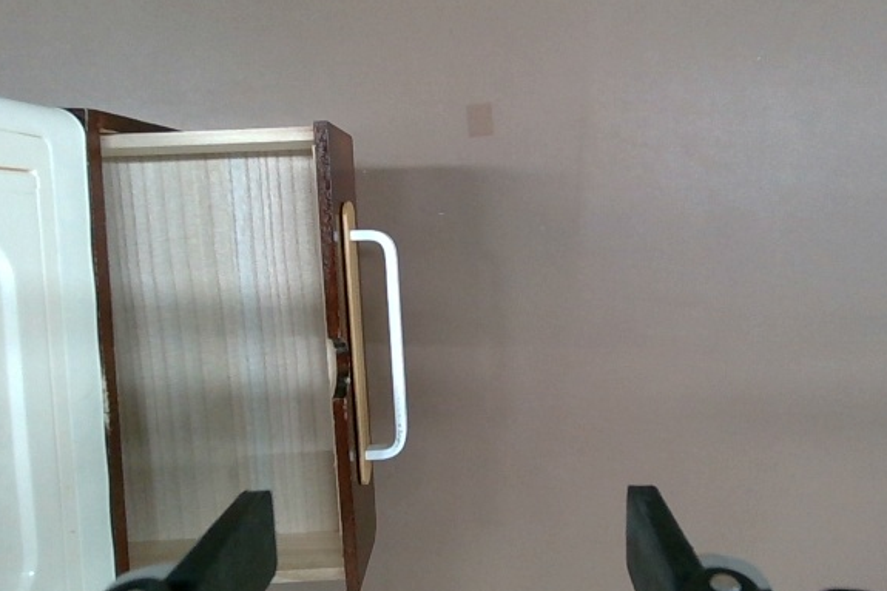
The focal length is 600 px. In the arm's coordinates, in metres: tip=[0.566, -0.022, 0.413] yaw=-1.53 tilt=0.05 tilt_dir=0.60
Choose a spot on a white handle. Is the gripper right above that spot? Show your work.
White handle: at (401, 398)
Spot straight below the gripper: (487, 280)
Error right in the image ≈ -0.059 m
Error up in the image ≈ -0.068 m
Image right, in the arm's axes = (cos(yaw), sin(yaw)) = (cos(-1.53), sin(-1.53)) = (0.041, -0.999)
Image up, in the arm's axes = (-sin(yaw), cos(yaw)) = (0.999, 0.041)
Move = error right · image right + error up · image up = -0.059 · (0.041, -0.999) + (-0.068) · (0.999, 0.041) = (-0.070, 0.056) m
Goal = tip + move = (0.566, -0.022) + (-0.070, 0.056) = (0.496, 0.034) m
Distance to move = √((-0.070)² + 0.056²) = 0.090 m
Lined up (within 0.02 m)? 0.090 ≥ 0.02, so no
